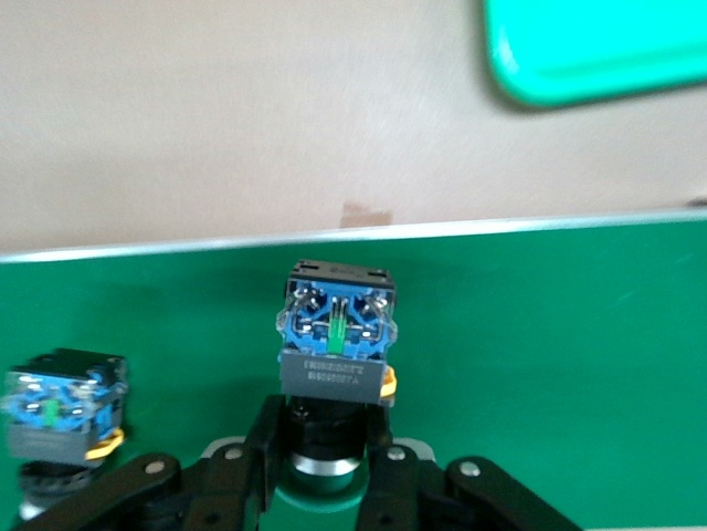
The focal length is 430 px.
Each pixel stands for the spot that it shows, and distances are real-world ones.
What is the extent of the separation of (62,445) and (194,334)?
0.204 ft

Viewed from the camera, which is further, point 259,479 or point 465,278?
point 465,278

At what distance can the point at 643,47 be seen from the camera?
229 millimetres

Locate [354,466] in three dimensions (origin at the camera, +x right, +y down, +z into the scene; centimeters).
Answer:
(-0.1, 6.4, 13.6)

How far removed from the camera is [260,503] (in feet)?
0.40

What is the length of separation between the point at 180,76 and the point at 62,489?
0.21 m

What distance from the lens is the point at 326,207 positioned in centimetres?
25.1

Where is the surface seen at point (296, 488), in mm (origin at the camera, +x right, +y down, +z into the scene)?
(-19, 71, 137)

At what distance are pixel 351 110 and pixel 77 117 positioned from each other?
0.524 ft

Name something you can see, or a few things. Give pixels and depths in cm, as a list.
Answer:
- green button (335, 332): 12.8 cm

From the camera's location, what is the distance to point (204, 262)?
0.18 metres

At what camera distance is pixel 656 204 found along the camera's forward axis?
0.24 m

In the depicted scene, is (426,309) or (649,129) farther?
(649,129)

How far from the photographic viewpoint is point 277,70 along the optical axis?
238 mm

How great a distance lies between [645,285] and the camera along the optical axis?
18.1 centimetres

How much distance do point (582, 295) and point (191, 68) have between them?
235mm

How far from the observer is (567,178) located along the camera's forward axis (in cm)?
24.4
